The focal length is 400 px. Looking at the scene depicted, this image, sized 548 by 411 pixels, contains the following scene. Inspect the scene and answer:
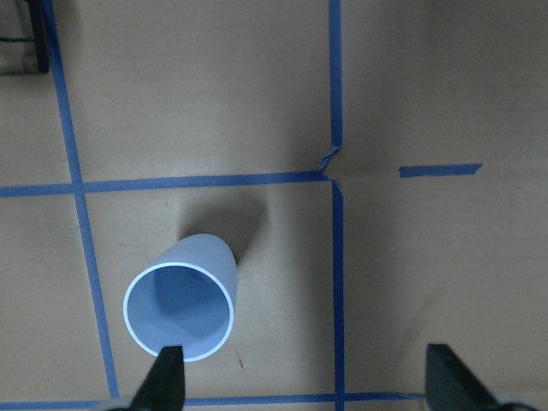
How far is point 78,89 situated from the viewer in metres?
0.329

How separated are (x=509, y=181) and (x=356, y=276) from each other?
16.0cm

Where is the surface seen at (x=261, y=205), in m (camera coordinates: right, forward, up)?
(-0.014, 0.355, -0.001)

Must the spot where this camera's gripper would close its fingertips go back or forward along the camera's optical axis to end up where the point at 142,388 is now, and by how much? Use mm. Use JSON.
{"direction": "back", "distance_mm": 45}

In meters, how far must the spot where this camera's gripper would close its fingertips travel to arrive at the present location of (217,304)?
0.199

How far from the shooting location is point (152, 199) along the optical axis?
35.4cm

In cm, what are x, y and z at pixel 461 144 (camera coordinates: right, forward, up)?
(15.8, 34.0, 5.2)

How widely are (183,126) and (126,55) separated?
0.071 metres

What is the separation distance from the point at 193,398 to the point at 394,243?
0.261m

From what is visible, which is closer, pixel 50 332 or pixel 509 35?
pixel 509 35

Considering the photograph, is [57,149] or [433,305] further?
[433,305]

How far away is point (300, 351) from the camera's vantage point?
39.6 cm

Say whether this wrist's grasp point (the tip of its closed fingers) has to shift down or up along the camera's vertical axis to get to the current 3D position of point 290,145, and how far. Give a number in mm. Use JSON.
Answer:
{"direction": "up", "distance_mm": 110}

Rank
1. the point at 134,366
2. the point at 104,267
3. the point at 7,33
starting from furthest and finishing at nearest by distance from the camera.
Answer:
the point at 134,366 → the point at 104,267 → the point at 7,33

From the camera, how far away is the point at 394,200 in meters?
0.354

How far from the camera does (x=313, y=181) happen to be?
1.146ft

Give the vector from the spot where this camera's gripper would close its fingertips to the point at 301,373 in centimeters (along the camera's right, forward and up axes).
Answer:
(1.3, 24.2, -11.3)

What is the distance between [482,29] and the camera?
1.036 feet

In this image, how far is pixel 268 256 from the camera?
0.369m

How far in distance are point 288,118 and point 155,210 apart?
144 mm

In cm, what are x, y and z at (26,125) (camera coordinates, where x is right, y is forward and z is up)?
(-21.4, 33.7, 6.8)

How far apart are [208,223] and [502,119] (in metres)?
0.270

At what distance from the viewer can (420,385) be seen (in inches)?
16.01

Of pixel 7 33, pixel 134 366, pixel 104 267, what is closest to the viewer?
pixel 7 33

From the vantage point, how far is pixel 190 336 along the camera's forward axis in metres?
0.311

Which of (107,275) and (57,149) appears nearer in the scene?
(57,149)

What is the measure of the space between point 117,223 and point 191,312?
0.352ft
